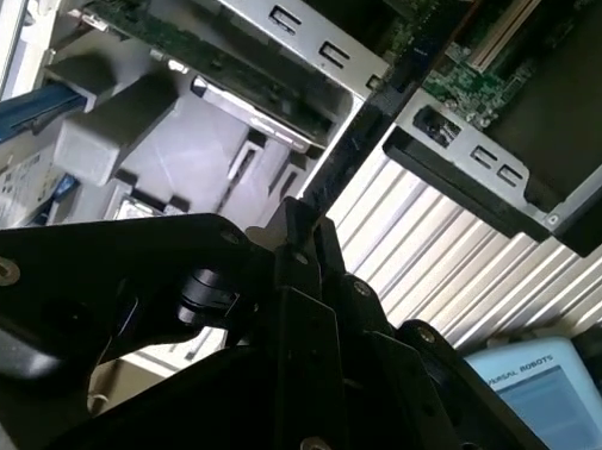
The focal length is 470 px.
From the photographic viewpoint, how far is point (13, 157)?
0.263 meters

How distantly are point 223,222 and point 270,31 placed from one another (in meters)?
0.093

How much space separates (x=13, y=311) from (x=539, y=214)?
21.4cm

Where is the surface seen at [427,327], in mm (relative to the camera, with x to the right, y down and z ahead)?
(32, 26, 120)

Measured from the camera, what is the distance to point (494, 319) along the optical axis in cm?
44.9

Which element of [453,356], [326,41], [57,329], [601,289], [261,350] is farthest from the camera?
[601,289]

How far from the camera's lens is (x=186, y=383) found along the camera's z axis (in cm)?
7.3

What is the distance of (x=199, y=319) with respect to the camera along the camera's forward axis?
4.06 inches

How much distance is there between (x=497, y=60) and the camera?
33.2cm

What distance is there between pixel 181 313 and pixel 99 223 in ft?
0.085

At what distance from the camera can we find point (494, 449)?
0.090 meters

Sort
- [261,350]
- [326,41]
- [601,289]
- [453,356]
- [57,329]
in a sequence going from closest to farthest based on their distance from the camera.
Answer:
[57,329], [261,350], [453,356], [326,41], [601,289]

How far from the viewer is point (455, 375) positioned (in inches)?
4.07

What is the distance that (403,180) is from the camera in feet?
1.262

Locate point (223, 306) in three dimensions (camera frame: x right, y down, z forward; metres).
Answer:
(-0.018, 0.019, 0.106)

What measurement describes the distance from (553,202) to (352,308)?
0.495 feet

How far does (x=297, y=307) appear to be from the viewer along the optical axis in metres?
0.093

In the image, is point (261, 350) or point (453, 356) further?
point (453, 356)

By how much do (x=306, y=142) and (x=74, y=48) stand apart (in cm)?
18.5

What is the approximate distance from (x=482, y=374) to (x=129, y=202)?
35.3cm

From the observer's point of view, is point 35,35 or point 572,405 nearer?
point 35,35

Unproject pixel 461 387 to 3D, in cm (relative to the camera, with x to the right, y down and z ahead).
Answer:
(3.5, 3.5, 10.1)
